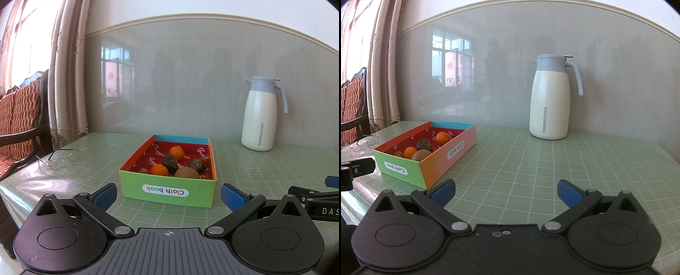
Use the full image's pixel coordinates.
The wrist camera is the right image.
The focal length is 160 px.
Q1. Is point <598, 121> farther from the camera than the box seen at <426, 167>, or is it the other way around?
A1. point <598, 121>

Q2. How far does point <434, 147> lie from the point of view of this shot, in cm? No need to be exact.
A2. 42 centimetres

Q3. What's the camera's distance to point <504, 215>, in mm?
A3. 209 millimetres

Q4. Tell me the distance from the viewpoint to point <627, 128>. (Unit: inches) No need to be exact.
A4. 20 inches

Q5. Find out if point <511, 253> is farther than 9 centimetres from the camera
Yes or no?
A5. no

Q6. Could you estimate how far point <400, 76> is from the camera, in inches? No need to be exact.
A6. 27 inches

